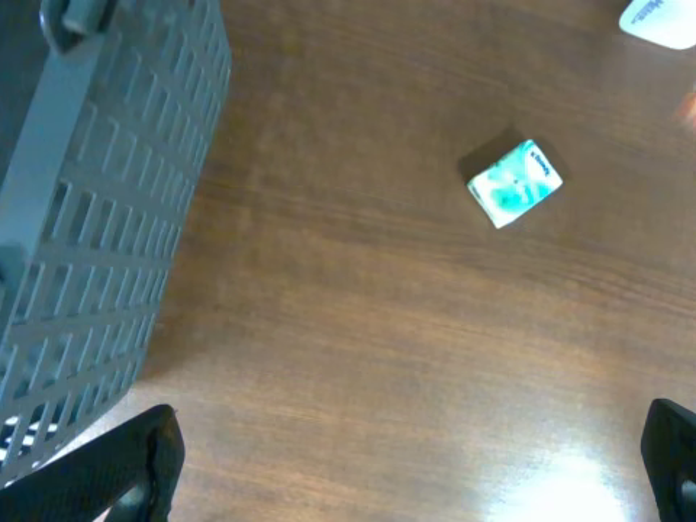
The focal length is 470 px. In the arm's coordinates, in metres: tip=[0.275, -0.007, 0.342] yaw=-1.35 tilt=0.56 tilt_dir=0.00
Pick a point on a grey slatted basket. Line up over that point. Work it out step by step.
Grey slatted basket: at (48, 341)
Going straight down, the gripper lands at: (363, 329)
Offset right in the picture ~ -0.164 m
Offset up in the picture ~ 0.004 m
Picture right, in the arm's axes = (cos(yaw), sin(yaw)) = (cos(-1.35), sin(-1.35)) = (0.219, -0.976)
Picture up, in the arm's axes = (-sin(yaw), cos(yaw)) = (0.976, 0.219)
Move = offset right * picture right + offset up * picture up = -0.164 * (0.219, -0.976) + 0.004 * (0.976, 0.219) = (-0.032, 0.161) m
Goal = tip + move = (0.275, -0.007) + (-0.032, 0.161) = (0.243, 0.154) m
Distance to move = sqrt((-0.032)**2 + 0.161**2) = 0.164 m
Lined up before the move (within 0.02 m)? 0.164 >= 0.02, so no
